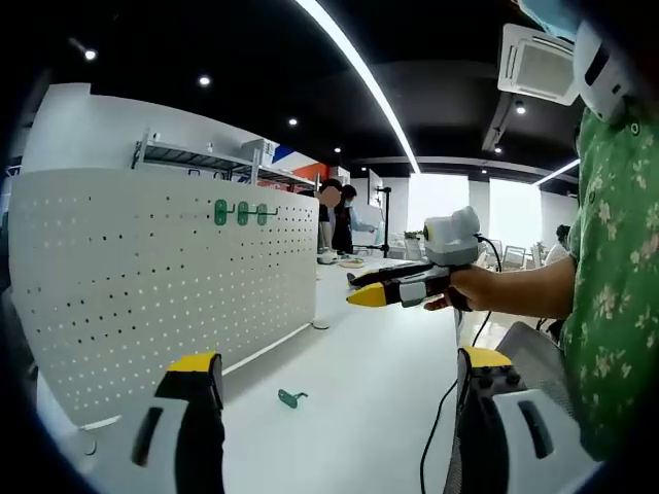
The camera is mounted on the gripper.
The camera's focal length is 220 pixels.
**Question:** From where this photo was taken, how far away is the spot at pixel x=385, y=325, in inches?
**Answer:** about 25.2 in

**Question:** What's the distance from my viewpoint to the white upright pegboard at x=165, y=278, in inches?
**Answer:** about 9.7 in

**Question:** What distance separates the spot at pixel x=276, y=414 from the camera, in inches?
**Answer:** about 10.6 in

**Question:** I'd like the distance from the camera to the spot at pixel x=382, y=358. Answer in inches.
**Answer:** about 18.0 in

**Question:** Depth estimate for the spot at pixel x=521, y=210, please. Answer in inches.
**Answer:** about 164.1 in

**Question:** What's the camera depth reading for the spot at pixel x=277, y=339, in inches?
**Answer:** about 19.7 in

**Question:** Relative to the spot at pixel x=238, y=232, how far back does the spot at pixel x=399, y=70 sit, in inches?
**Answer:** about 60.2 in

